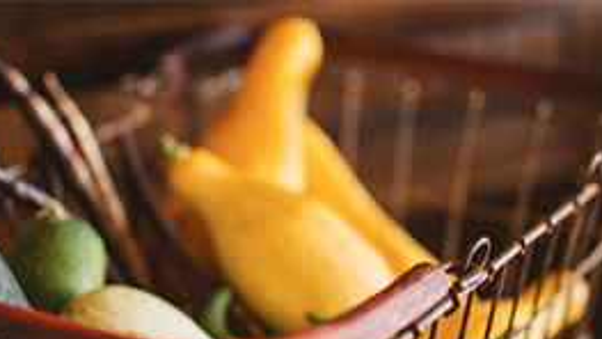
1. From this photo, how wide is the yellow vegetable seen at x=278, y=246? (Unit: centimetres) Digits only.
6.6
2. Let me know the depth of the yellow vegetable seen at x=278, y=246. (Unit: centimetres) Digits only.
102.5
